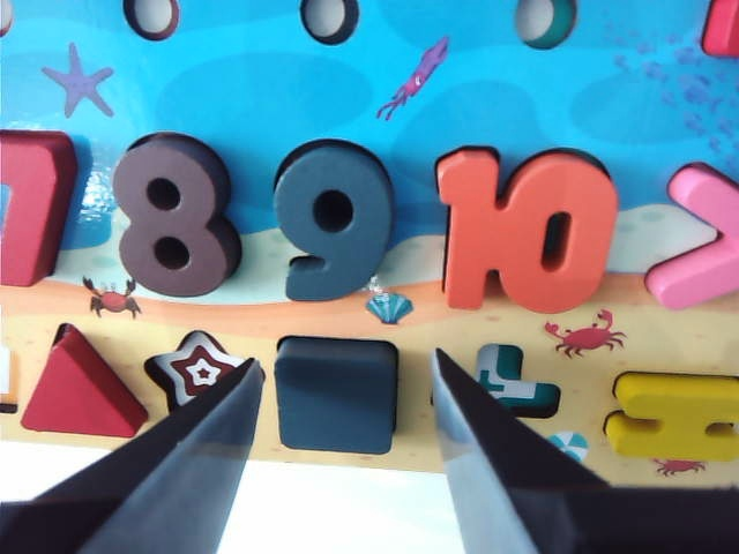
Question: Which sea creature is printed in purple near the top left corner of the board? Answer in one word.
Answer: Starfish

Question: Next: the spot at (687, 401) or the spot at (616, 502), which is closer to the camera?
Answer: spot at (616, 502)

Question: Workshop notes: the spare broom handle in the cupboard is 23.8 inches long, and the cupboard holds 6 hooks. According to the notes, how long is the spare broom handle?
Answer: The spare broom handle is 23.8 inches long.

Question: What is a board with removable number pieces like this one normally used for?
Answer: Teaching young children

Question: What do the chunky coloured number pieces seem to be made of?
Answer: Painted wood

